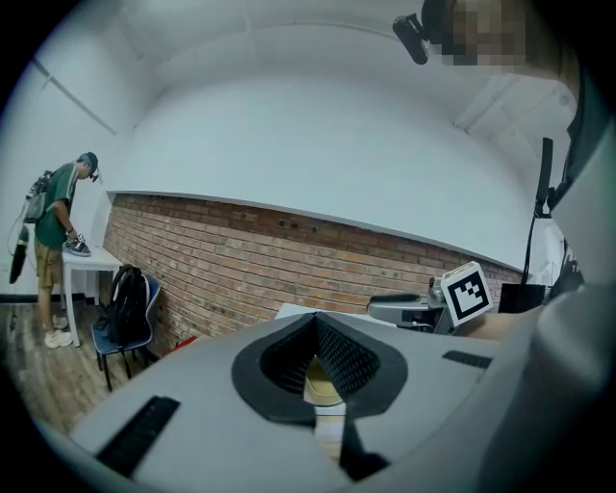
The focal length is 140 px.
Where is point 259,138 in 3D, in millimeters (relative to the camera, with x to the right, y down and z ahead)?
(-305, -650, 749)

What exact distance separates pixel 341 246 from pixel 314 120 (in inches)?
32.28

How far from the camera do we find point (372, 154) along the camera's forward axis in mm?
738

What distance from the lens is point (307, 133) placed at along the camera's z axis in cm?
75.3

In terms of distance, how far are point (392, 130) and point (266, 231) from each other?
1.092 metres

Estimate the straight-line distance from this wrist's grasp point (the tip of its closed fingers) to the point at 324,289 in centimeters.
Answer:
70.1

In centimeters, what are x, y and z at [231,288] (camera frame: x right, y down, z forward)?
(-45.3, 25.9, 77.0)

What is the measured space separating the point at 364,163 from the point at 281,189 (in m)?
0.485

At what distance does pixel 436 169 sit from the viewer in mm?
739

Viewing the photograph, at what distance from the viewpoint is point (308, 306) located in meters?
0.761

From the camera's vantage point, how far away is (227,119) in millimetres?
776

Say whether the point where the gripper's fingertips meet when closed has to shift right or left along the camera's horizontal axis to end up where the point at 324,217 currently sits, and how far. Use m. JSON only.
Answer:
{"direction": "right", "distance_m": 0.072}

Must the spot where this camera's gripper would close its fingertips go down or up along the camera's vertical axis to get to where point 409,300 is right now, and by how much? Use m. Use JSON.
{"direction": "down", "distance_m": 0.041}

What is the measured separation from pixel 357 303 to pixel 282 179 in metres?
0.792

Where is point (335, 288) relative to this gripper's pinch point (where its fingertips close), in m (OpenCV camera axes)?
(0.137, 0.193, 0.669)

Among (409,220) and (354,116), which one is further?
(354,116)

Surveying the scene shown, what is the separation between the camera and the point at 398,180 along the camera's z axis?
2.360 ft

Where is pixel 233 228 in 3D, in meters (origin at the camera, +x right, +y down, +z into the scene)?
(-0.461, -0.094, 0.823)

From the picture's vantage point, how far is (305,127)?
76.0 centimetres

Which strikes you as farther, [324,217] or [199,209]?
[199,209]

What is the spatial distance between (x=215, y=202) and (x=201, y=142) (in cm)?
45.9

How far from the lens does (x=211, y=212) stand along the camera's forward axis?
838 millimetres

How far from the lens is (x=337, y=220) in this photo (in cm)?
73.7

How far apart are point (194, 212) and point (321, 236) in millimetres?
877

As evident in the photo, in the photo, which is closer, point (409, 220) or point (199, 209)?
point (409, 220)
